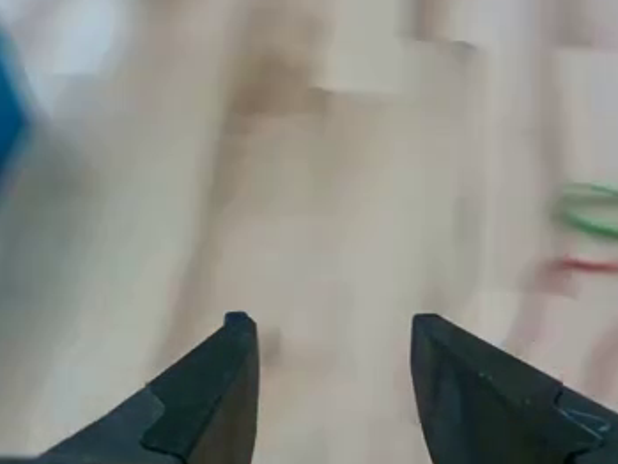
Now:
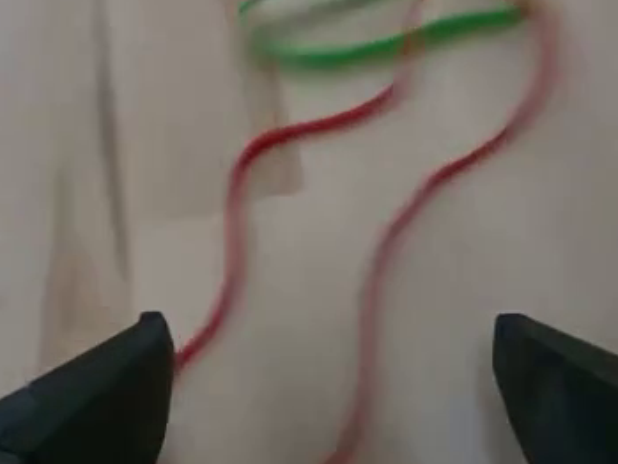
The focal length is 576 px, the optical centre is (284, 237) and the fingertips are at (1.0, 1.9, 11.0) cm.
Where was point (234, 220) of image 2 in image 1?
[533, 299]
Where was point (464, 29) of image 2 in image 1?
out of view
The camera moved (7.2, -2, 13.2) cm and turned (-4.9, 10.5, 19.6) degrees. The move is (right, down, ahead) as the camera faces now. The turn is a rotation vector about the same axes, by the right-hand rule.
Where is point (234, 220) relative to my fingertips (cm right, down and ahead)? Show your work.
Match in image 1: (533, 299)
Lens distortion: small
Corrected for the turn = (533, 299) rotated by (4.9, -10.5, -19.6) degrees = (415, 184)
Shift in x = 415 - 234 = 181 px
Pixels from centre = 415 - 284 = 131 px
Depth = (focal length · move right - pixels from centre · move ahead) / shift = (576 · 7.2 - 131 · 13.2) / 181 = (4147.2 - 1729.2) / 181 = 2418 / 181 = 13.4 cm
Right of the camera = (x - centre x) · depth / focal length = (234 - 284) · 13.4 / 576 = -1.2 cm
Down from the camera = (y - centre y) · depth / focal length = (220 - 237) · 13.4 / 576 = -0.4 cm
Offset = (right, down, depth) - fingertips = (-1.2, -0.4, 13.4) - (1.0, 1.9, 11.0) = (-2.2, -2.3, 2.4) cm
Would closing now pinch that exact spot? no
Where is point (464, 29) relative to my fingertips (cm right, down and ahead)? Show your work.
Match in image 1: out of view, so can't triangulate
Estimated depth ≈ 14.7 cm
Right of the camera = (x - centre x) · depth / focal length = (464 - 284) · 14.7 / 576 = 4.6 cm
Down from the camera = (y - centre y) · depth / focal length = (29 - 237) · 14.7 / 576 = -5.3 cm
Offset = (right, down, depth) - fingertips = (4.6, -5.3, 14.7) - (1.0, 1.9, 11.0) = (3.6, -7.2, 3.7) cm
Would closing now pinch that exact spot? no
